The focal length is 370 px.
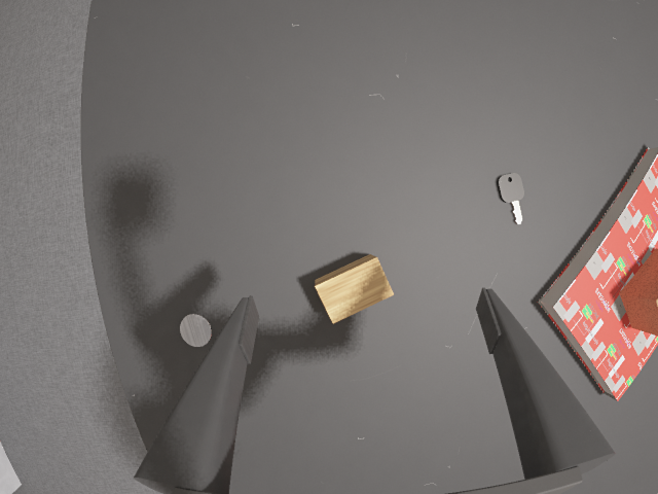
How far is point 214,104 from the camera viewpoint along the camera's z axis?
9.65 inches

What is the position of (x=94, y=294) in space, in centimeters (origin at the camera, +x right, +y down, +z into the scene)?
(-65.1, 12.9, 86.2)

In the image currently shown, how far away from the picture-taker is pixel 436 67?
24.9cm

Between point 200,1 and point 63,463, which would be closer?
point 200,1

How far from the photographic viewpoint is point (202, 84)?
0.800 feet

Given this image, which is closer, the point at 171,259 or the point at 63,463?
the point at 171,259

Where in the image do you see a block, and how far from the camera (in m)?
(353, 287), 0.226 m

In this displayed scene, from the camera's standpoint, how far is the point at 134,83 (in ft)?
0.792

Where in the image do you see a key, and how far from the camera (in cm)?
(511, 192), 25.3 cm

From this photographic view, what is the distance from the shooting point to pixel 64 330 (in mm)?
863

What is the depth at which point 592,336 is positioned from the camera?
0.242 m

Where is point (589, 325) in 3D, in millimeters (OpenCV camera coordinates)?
(213, 66, 241)

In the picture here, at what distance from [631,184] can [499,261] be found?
0.536 ft

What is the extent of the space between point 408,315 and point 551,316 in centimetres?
12.8

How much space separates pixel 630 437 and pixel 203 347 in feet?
1.517

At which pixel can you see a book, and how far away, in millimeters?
[613, 263], 240 millimeters

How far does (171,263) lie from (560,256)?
0.307 m

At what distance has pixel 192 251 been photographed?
0.820ft

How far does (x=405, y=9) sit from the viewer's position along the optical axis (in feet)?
0.807

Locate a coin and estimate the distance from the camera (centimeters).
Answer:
(195,329), 25.1 centimeters
